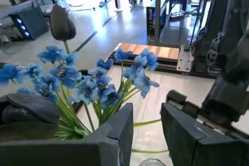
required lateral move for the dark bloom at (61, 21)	left
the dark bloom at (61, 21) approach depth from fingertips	120 mm
